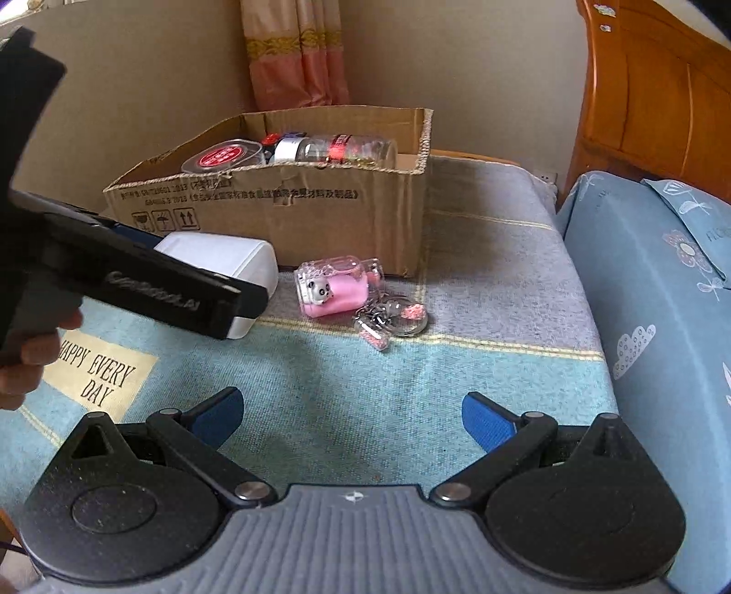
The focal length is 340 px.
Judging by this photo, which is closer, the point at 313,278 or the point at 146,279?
the point at 146,279

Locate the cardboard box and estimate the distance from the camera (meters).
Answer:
(274, 206), 0.201 meters

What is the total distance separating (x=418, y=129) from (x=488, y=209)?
0.475 feet

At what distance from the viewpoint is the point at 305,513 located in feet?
0.167

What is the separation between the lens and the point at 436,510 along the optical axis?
52 millimetres

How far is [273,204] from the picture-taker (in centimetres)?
20.0

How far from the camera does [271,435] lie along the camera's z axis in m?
0.153

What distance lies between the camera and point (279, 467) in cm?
14.1

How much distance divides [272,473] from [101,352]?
0.159 m

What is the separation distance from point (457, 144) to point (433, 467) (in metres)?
1.073

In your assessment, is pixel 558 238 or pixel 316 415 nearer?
pixel 316 415

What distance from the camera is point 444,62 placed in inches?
31.10

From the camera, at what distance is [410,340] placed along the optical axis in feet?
0.630

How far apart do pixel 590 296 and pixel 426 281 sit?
2.079 ft

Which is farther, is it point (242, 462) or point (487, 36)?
point (487, 36)

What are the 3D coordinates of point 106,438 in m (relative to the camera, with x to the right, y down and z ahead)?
(-0.062, 0.031, 0.064)

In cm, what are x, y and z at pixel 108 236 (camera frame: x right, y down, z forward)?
(-7.8, -2.5, 8.5)

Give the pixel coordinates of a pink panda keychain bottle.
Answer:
(334, 286)

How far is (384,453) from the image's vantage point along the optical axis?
5.71 inches
